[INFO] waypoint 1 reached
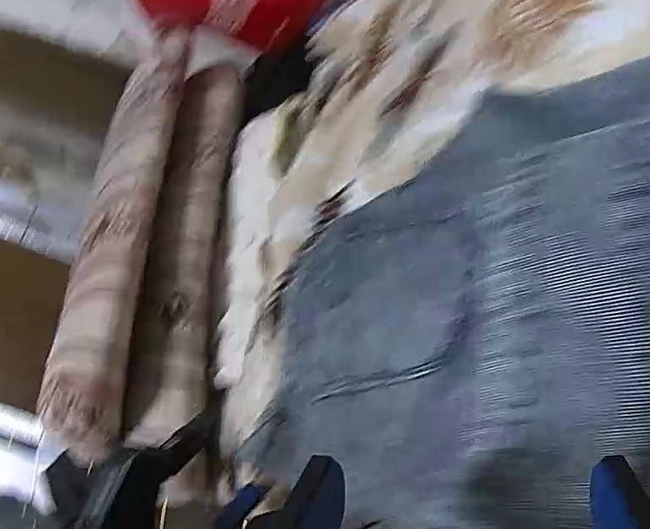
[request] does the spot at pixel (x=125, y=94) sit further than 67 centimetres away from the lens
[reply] yes
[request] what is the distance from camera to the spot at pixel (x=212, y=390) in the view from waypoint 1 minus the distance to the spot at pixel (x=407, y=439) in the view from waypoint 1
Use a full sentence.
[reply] Relative to the camera, the spot at pixel (x=212, y=390) in the view from waypoint 1 is deeper than the spot at pixel (x=407, y=439) in the view from waypoint 1 by 44.0 centimetres.
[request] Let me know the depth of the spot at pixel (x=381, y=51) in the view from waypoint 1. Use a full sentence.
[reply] From where the picture was taken, the spot at pixel (x=381, y=51) in the view from waypoint 1 is about 64.7 centimetres away.
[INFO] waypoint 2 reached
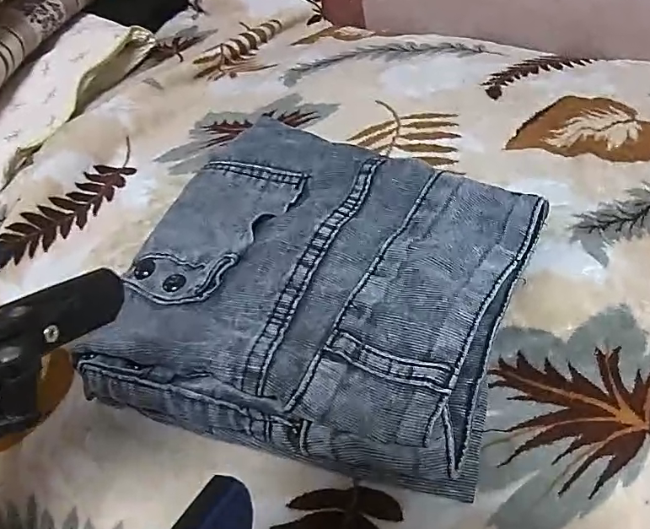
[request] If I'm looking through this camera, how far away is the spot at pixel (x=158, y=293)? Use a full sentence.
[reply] From the viewpoint of this photo, the spot at pixel (x=158, y=293) is 28.1 centimetres away.
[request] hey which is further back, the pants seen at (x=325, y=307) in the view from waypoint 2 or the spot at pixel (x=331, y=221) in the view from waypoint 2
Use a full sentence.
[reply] Between the pants seen at (x=325, y=307) in the view from waypoint 2 and the spot at pixel (x=331, y=221) in the view from waypoint 2, the one lying at greater depth is the spot at pixel (x=331, y=221) in the view from waypoint 2.
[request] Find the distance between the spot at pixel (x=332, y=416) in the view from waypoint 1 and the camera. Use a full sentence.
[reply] The spot at pixel (x=332, y=416) in the view from waypoint 1 sits 30.3 centimetres from the camera.
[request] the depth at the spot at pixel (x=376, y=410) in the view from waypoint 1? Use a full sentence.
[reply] The depth of the spot at pixel (x=376, y=410) in the view from waypoint 1 is 26.6 centimetres.
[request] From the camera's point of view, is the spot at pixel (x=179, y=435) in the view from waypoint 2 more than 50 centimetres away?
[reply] no
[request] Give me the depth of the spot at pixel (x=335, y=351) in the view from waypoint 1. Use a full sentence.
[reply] The image puts the spot at pixel (x=335, y=351) in the view from waypoint 1 at a depth of 32.4 centimetres.
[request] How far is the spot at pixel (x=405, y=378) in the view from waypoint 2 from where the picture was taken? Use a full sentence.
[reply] The distance from the camera to the spot at pixel (x=405, y=378) in the view from waypoint 2 is 21.4 centimetres.
